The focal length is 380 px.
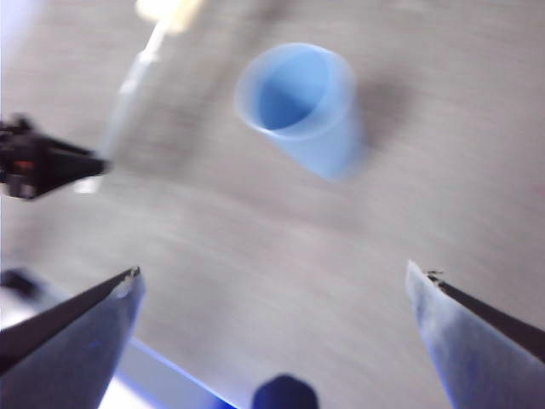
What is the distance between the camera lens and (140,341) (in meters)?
0.40

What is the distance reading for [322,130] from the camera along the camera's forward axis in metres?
0.28

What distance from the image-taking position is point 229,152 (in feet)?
1.45

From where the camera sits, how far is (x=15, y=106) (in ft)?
2.15

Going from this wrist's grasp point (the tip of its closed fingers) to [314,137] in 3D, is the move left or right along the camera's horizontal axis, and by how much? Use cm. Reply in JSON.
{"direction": "right", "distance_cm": 2.6}

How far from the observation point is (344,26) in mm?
441

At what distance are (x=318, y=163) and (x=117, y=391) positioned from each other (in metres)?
0.31

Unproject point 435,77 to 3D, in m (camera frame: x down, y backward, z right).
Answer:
(-0.122, -0.374, 0.151)

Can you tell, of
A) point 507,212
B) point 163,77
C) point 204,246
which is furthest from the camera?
point 163,77

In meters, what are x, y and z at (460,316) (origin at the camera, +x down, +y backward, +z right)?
(0.030, -0.102, 0.048)

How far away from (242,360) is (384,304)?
0.450ft

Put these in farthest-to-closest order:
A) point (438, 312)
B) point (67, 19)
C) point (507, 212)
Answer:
point (67, 19) → point (507, 212) → point (438, 312)

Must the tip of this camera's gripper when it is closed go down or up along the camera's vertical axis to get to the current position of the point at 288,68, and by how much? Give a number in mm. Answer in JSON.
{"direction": "up", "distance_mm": 140}

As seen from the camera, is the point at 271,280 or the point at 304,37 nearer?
the point at 271,280

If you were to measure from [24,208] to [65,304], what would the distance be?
0.54 m

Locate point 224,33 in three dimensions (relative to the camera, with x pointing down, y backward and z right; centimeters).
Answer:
(-22.6, -51.4, -7.3)

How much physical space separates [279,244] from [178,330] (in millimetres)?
134

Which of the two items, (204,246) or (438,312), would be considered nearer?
(438,312)

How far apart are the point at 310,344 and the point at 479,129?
0.24m

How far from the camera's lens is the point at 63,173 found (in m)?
0.36

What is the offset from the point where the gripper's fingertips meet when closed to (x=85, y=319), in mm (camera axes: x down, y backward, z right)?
(2, 40, -47)

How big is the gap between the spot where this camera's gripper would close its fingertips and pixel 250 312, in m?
0.24

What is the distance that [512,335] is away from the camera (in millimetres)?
88

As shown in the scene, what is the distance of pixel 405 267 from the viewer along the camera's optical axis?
322 mm

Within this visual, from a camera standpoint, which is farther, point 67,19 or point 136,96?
point 67,19

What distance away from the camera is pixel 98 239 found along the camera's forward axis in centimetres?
47.1

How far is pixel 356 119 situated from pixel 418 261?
156 millimetres
